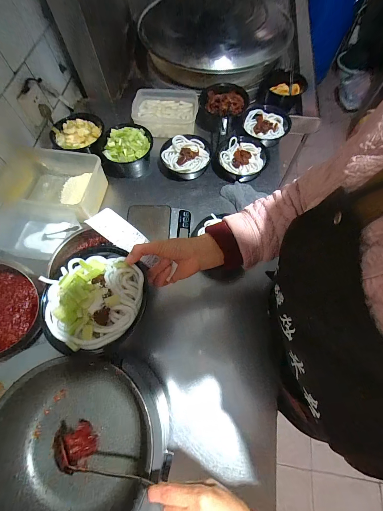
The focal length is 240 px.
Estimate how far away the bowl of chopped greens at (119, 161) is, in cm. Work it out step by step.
Opposite edges: (126, 123), (126, 178)
Real size ≈ 18.0 cm
Size in pixels = 178 − 123 = 55 px
Depth = focal length × real size ÷ size in pixels = 240 × 18.0 ÷ 55 = 78.5 cm
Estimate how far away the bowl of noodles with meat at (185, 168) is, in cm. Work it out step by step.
Opposite edges: (159, 157), (210, 157)
Real size ≈ 17.3 cm
Size in pixels = 210 − 159 = 51 px
Depth = focal length × real size ÷ size in pixels = 240 × 17.3 ÷ 51 = 81.4 cm
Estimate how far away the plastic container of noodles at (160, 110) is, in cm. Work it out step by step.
Opposite edges: (131, 113), (197, 113)
Real size ≈ 24.5 cm
Size in pixels = 197 − 131 = 66 px
Depth = focal length × real size ÷ size in pixels = 240 × 24.5 ÷ 66 = 89.1 cm
